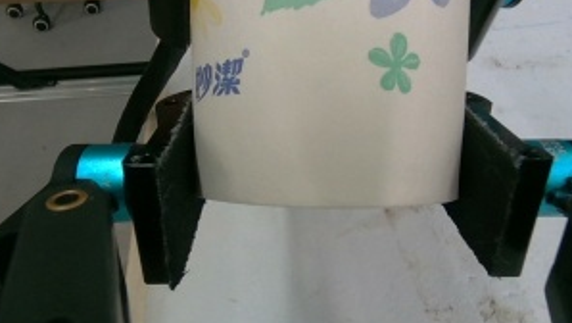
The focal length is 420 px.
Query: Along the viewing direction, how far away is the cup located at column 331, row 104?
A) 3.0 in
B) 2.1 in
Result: A
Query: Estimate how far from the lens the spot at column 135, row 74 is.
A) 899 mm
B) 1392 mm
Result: B
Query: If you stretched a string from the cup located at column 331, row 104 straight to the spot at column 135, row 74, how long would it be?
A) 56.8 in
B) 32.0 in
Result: A
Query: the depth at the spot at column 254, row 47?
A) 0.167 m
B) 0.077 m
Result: B
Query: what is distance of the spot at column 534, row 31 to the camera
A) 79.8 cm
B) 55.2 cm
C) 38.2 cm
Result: C
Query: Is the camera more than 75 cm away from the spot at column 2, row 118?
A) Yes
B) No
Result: A
